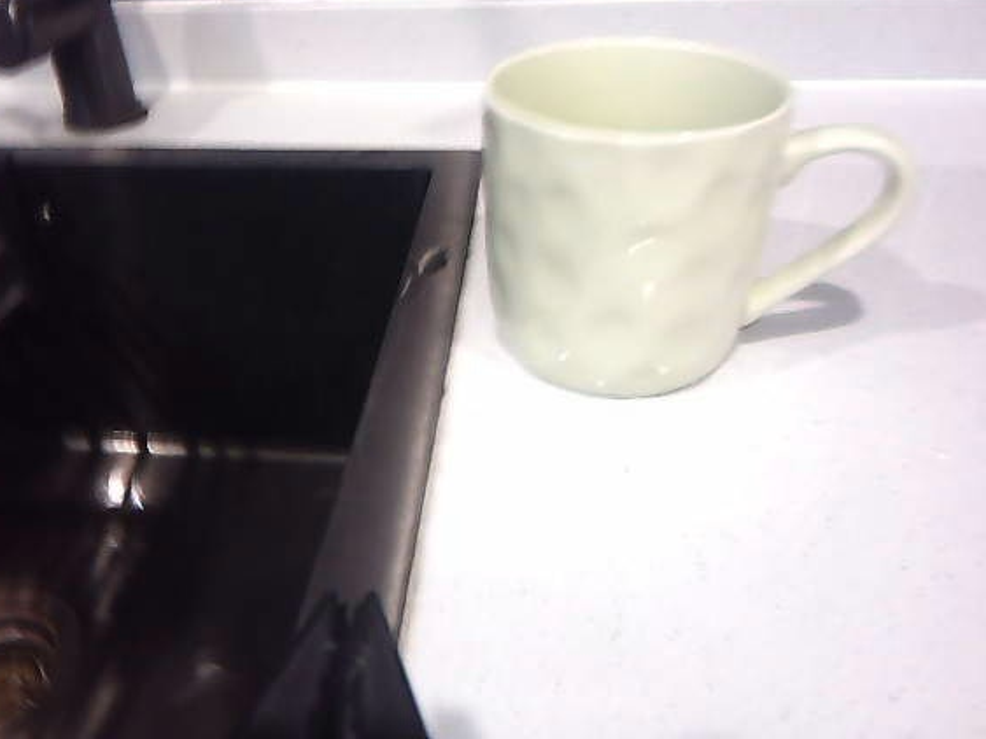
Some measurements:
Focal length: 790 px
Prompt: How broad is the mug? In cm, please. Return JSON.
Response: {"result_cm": 12.4}

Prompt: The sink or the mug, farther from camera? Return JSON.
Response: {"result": "sink"}

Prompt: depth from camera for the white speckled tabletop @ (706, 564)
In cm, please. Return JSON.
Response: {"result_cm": 20.5}

